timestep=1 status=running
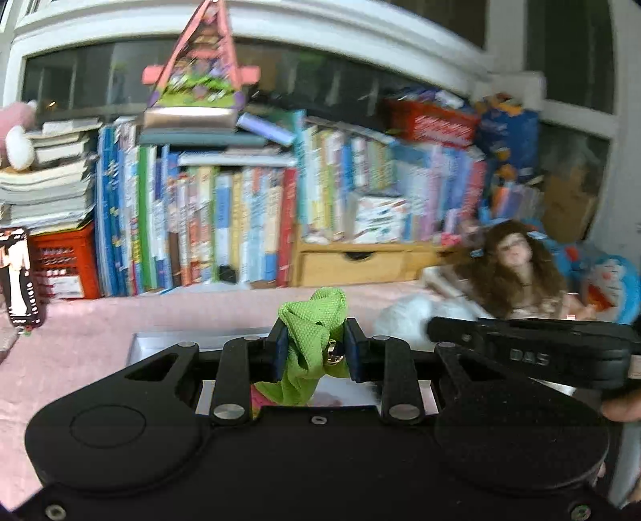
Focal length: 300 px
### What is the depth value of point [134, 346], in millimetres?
321

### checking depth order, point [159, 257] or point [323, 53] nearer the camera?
point [159, 257]

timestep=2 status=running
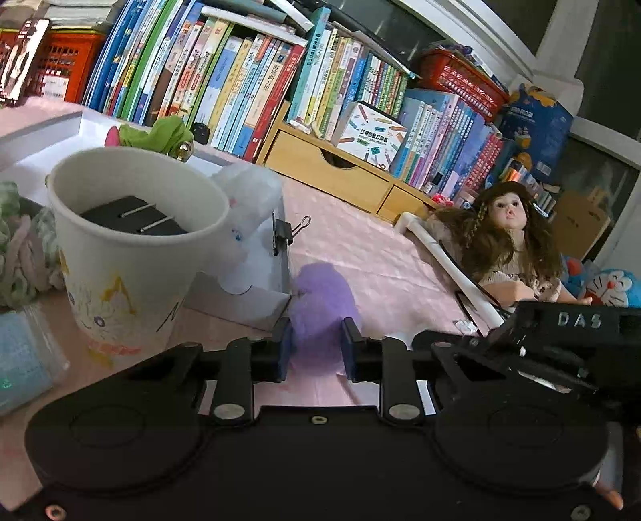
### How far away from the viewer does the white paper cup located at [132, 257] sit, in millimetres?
78

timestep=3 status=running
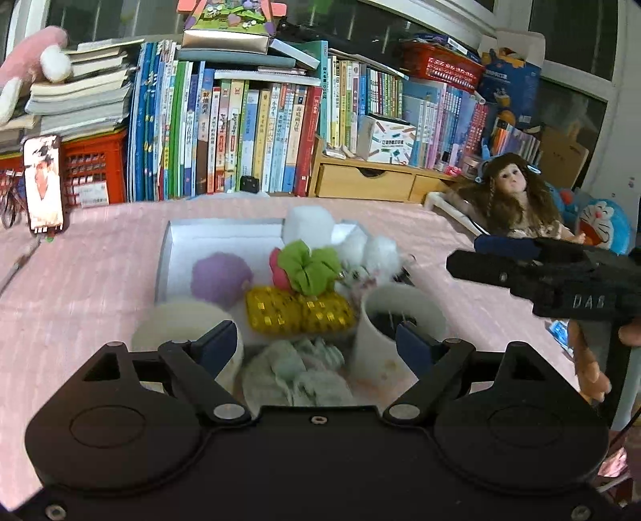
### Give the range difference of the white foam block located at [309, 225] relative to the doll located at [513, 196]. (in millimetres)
-121

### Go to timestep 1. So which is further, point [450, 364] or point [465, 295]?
point [465, 295]

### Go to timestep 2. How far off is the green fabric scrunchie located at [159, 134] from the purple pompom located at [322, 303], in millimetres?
179

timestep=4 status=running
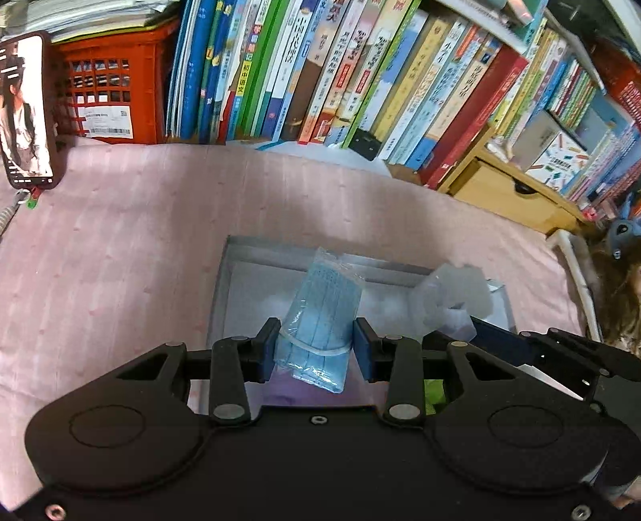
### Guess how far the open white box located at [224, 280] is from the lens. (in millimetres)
211

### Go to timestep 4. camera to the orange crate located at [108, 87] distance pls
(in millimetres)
203

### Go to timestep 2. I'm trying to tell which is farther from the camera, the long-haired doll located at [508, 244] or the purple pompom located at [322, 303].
long-haired doll

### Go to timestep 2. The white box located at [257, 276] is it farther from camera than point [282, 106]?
nope

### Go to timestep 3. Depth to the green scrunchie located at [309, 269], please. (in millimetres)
322

